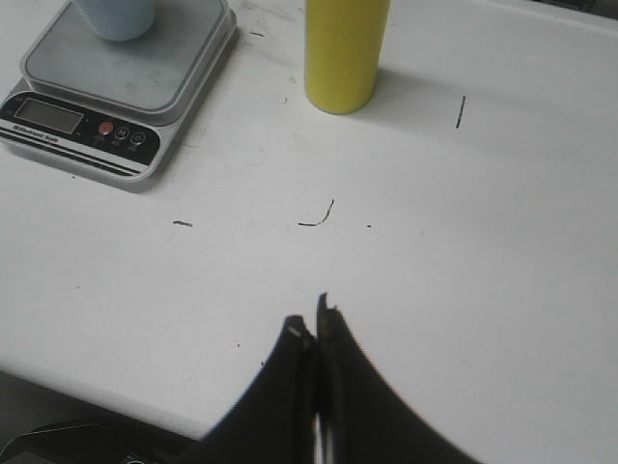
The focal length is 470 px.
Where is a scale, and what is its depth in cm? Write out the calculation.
Pixel: (98, 108)
Edges: (45, 30), (188, 115)
Apparent span = √((188 − 45)² + (115 − 30)²) = 166 px
Actual span ≈ 15.0 cm
Depth = focal length × actual span ÷ apparent span = 470 × 15.0 ÷ 166 = 42.5 cm
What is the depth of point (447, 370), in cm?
32.8
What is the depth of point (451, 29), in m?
0.47
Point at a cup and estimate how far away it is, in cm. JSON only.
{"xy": [117, 19], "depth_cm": 38.5}
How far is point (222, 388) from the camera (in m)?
0.32
